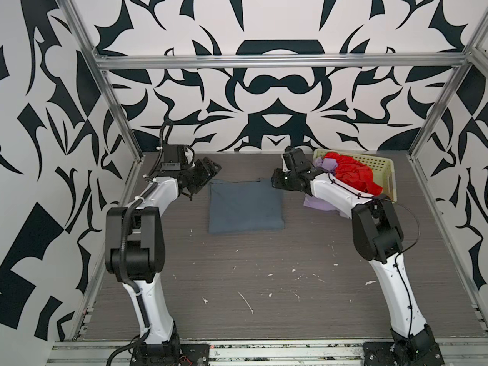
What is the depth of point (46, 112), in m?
0.762
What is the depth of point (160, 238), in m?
0.579
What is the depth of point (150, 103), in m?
1.093
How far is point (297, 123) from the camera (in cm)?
116.9
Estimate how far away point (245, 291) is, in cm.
87.2
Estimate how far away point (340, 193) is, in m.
0.705
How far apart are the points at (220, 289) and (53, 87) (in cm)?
73.6
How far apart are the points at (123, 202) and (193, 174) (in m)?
0.448
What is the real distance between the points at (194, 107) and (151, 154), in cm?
32.4
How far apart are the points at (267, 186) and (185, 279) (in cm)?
42.9
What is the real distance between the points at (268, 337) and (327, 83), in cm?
84.1
